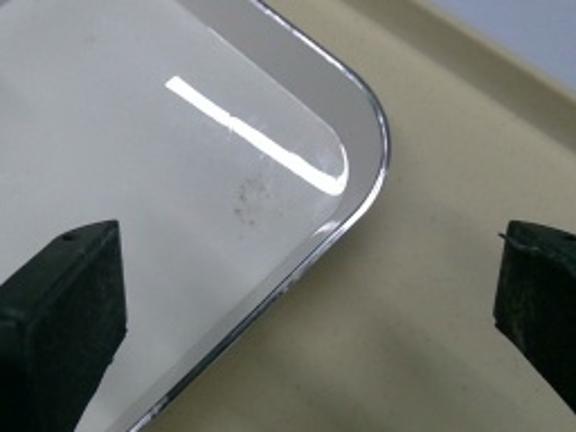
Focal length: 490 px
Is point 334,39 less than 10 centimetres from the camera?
no

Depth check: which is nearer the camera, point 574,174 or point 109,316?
point 109,316

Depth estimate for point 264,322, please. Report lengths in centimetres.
12.8 centimetres

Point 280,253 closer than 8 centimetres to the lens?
no

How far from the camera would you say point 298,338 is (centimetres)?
12.7 centimetres

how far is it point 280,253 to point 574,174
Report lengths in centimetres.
8.8 centimetres

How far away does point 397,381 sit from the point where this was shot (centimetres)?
12.3 centimetres

